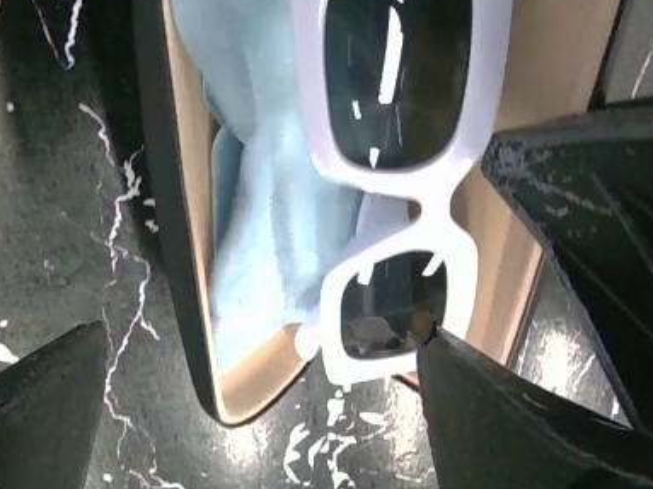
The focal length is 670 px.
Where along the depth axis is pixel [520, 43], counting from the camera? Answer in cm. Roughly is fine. Around 15 cm.
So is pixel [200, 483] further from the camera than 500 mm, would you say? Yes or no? no
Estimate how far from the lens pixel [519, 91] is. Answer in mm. Approximately 153 mm.
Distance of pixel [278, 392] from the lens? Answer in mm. Somewhere near 222 mm.
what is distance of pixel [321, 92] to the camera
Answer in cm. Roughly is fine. Roughly 14 cm.
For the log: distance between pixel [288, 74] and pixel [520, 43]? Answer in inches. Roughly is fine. About 2 in, straight-line.
